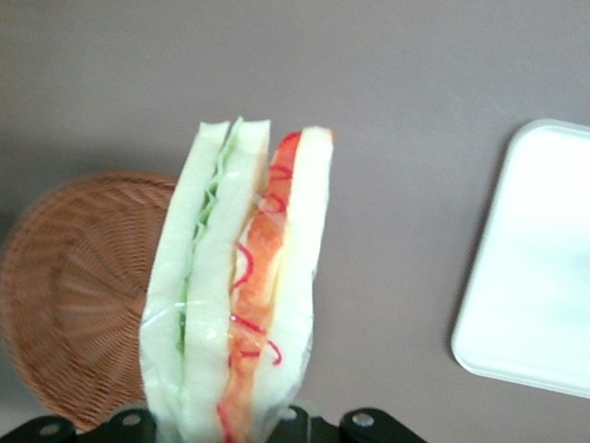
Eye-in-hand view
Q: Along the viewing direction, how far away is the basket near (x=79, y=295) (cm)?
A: 48.9
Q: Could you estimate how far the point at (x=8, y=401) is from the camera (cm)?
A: 52.8
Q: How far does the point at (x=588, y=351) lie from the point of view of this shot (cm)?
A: 48.5
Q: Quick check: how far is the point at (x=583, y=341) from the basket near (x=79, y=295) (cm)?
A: 54.2
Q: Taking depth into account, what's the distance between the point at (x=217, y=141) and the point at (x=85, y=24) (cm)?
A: 40.0
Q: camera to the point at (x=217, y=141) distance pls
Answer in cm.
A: 14.1
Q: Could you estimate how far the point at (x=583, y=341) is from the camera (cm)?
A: 48.3
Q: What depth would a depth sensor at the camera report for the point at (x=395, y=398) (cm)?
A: 50.5
